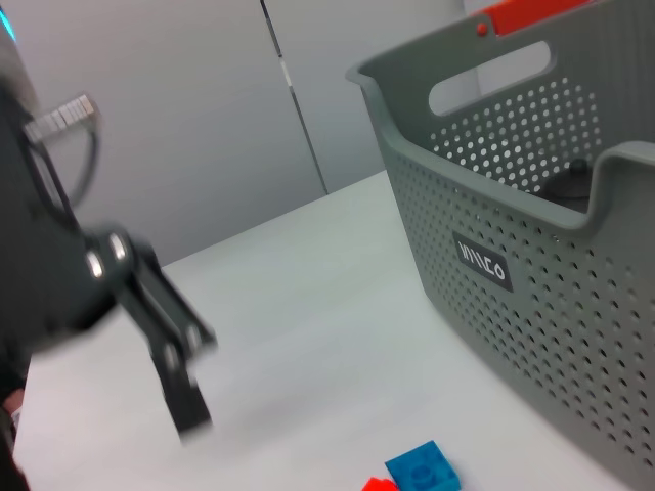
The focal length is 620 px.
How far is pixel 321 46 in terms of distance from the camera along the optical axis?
78.5 cm

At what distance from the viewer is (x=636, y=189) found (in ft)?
0.665

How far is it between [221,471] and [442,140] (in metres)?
0.292

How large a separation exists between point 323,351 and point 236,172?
1.343 feet

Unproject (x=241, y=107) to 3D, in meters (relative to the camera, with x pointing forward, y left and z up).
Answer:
(0.793, 0.118, 0.180)

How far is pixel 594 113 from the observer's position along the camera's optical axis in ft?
1.713

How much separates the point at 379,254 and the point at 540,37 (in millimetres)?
228

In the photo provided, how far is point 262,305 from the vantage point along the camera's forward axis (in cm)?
56.8

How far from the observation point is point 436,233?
0.384 m

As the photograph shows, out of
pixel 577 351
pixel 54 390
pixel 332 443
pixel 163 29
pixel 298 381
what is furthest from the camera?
pixel 163 29

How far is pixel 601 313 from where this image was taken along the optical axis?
0.254 m

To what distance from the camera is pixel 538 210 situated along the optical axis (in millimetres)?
253

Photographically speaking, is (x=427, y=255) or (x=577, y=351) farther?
(x=427, y=255)

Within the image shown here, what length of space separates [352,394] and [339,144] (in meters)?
0.477

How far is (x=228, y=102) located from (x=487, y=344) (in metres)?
0.526

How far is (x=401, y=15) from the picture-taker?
790 millimetres

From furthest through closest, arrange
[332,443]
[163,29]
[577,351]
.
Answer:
[163,29]
[332,443]
[577,351]

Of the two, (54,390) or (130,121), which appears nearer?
(54,390)

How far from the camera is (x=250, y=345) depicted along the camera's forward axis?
51.9 centimetres

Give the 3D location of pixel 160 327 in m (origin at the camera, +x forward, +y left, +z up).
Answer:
(0.320, 0.089, -0.041)

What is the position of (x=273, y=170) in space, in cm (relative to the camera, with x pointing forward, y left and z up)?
(83.4, 8.1, 10.6)

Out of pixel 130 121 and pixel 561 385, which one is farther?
pixel 130 121

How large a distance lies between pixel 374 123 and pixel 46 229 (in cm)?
20.7
